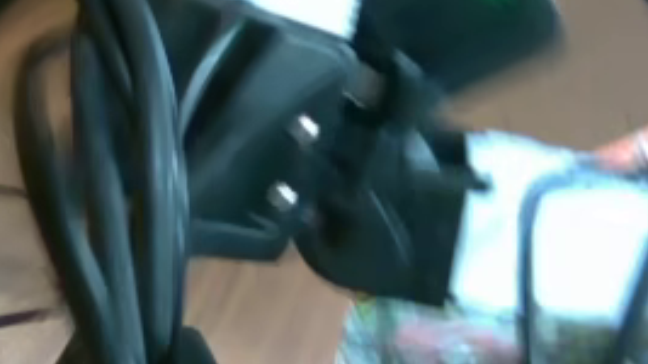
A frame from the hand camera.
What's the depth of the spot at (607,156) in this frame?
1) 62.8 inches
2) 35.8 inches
2)
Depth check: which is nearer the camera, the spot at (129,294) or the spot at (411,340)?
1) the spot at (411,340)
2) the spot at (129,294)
2)
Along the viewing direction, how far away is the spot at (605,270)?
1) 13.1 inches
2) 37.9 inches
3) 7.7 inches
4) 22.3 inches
1)
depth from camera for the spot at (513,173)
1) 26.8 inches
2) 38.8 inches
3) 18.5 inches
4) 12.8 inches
4)
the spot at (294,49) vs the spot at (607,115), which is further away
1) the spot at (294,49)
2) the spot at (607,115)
2)
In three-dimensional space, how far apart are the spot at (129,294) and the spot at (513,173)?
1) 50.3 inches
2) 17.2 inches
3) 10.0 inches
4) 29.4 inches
3)
